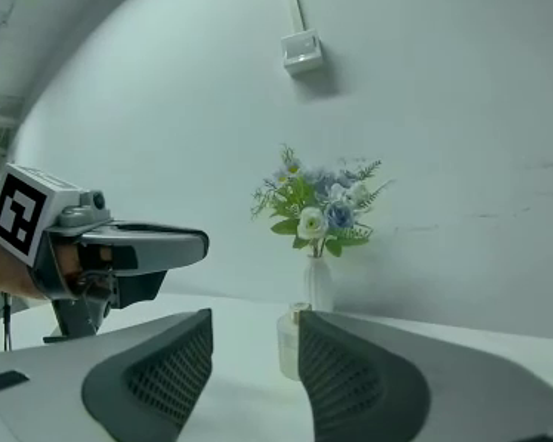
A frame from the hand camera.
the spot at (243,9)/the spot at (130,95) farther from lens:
The spot at (130,95).
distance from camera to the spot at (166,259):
0.172 meters.
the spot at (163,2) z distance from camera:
0.615 meters.
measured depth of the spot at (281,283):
0.547 meters.
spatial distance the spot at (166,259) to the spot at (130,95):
0.900 meters.
